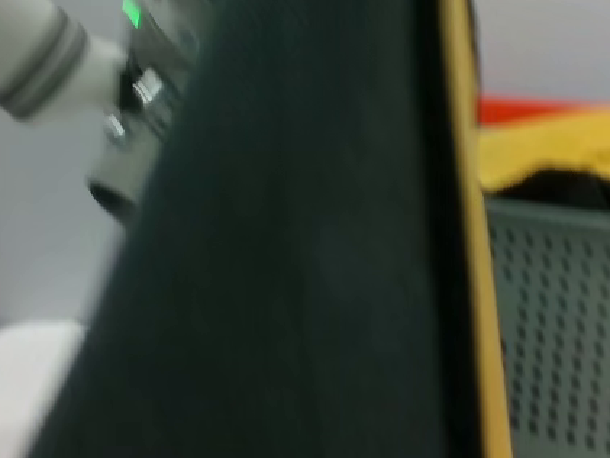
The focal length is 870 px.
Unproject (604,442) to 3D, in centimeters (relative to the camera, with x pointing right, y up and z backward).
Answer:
(15.7, -11.2, -46.5)

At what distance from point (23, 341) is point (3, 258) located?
71mm

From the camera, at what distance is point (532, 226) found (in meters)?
0.457

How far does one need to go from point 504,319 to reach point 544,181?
0.078 meters

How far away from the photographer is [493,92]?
76.5cm

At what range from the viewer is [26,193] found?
2.304 feet

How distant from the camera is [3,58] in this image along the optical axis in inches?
16.27

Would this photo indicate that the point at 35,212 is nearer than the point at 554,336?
No

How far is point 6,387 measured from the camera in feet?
2.011

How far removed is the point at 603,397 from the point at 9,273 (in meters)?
0.470

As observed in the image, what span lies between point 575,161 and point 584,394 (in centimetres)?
17.4

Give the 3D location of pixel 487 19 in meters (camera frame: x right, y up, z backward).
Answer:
(0.157, 0.181, -0.748)

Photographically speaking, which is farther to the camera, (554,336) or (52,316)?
(52,316)

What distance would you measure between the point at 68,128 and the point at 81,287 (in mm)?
132

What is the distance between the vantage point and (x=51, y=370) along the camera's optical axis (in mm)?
641

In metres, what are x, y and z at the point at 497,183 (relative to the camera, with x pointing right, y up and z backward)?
(0.111, 0.026, -0.505)

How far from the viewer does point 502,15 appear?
75.0 centimetres

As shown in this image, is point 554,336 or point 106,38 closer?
point 554,336

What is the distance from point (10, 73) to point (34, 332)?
0.334m

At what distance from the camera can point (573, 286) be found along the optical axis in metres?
0.453

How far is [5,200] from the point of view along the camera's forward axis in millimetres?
700
